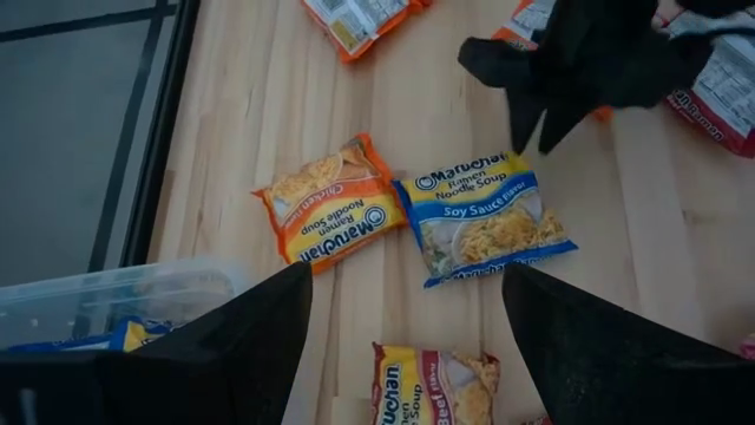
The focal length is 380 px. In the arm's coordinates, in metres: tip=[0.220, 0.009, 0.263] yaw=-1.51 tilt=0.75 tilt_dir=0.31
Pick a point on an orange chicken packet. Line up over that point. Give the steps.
Orange chicken packet: pixel (328, 217)
Going straight down, the gripper lands at: (457, 341)
Gap right in the picture ≈ -0.117 m
Gap up in the picture ≈ 0.117 m
Picture right, in the arm's axes = (cos(yaw), sin(yaw)) = (cos(-1.51), sin(-1.51)) = (0.061, -0.998)
Picture up, in the arm's axes = (-sin(yaw), cos(yaw)) = (0.998, 0.061)
Move = gap right × picture right + gap up × picture up = -0.117 × (0.061, -0.998) + 0.117 × (0.998, 0.061) = (0.110, 0.124) m
New position = tip + move = (0.220, 0.009) + (0.110, 0.124) = (0.330, 0.133) m
Length of the move = √(0.110² + 0.124²) = 0.166 m
Lined up before the move (within 0.02 m)? 0.166 ≥ 0.02, so no
